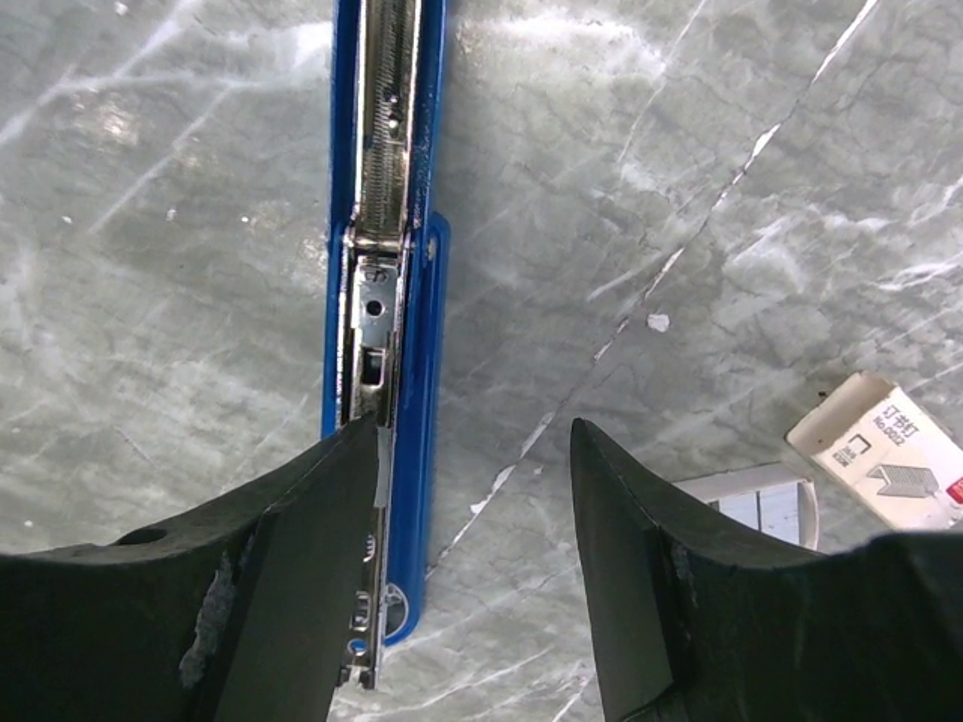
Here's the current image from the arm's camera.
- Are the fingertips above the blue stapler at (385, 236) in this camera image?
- No.
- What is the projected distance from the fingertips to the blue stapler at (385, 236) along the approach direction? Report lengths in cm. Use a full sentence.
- For the fingertips to be even with the blue stapler at (385, 236), the arm must advance 3 centimetres.
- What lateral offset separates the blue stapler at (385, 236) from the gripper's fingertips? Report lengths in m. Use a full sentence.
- In the left-right direction, the blue stapler at (385, 236) is displaced from the claw by 0.02 metres to the left.
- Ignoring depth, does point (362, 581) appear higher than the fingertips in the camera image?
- No.
